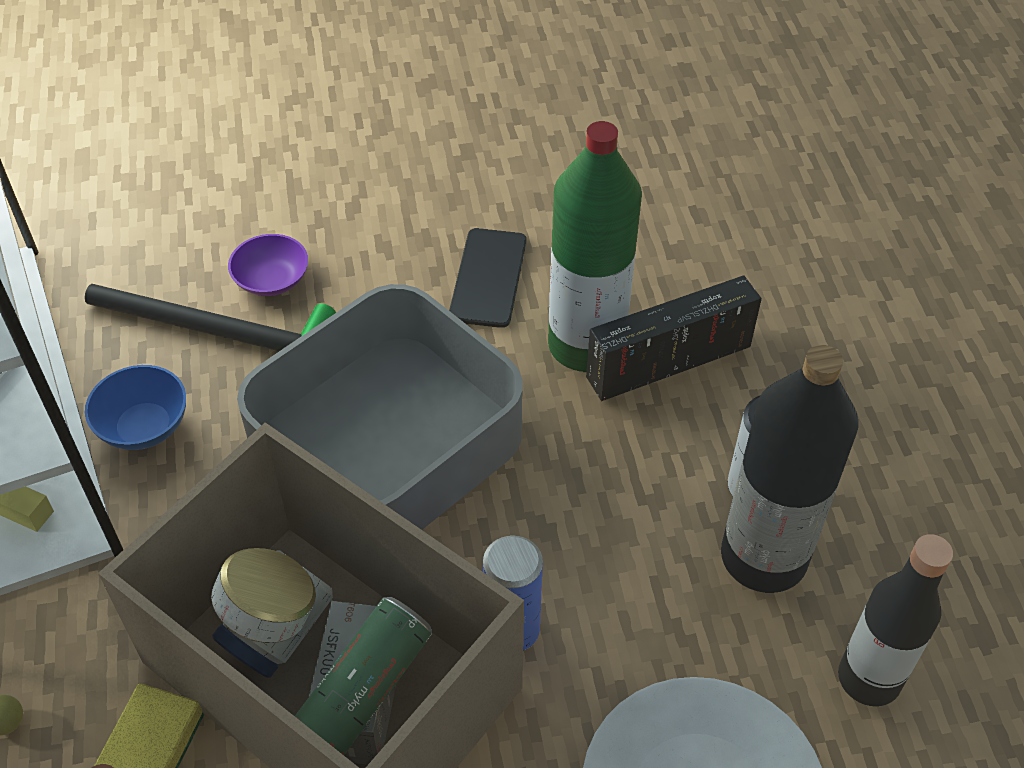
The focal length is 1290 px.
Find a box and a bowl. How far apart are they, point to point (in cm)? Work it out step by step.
Box: pixel (672, 337), depth ≈ 138.1 cm
Bowl: pixel (268, 264), depth ≈ 153.7 cm
Offset in the image plane ≈ 47.1 cm
Depth offset = 153.7 - 138.1 = 15.6 cm
Straight-line distance = sqrt(offset in the image plane^2 + depth offset^2) = sqrt(47.1^2 + 15.6^2) = 49.6 cm
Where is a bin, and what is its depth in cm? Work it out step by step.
Pixel: (393, 400)
Opposite edges: (301, 337), (482, 480)
Span in pixels = sqrt((482 - 301)^2 + (480 - 337)^2) = 231 px
Actual span ≈ 24.4 cm
Depth = focal length * actual span / span in pixels = 1290 * 24.4 / 231 = 136.3 cm
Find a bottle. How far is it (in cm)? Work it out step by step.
Pixel: (591, 245)
Opposite edges: (552, 242), (635, 250)
Span in pixels = sqrt((635 - 552)^2 + (250 - 242)^2) = 83 px
Actual span ≈ 8.4 cm
Depth = focal length * actual span / span in pixels = 1290 * 8.4 / 83 = 130.6 cm
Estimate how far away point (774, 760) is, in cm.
115.6
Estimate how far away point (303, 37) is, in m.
1.811
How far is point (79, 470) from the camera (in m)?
1.170
